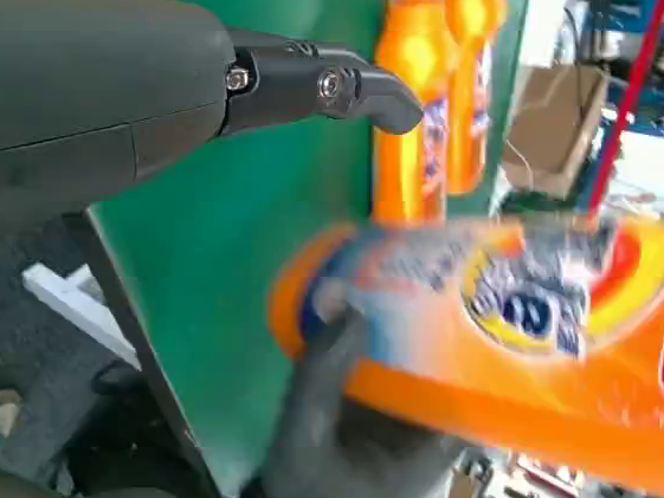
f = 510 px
> Is the camera more than 190 cm away from the surface at <51, 478>?
A. Yes
B. No
B. No
> Is the camera more than 80 cm away from the surface at <466, 26>?
A. No
B. Yes
A. No
> Is the camera more than 70 cm away from the surface at <536, 107>?
A. No
B. Yes
B. Yes
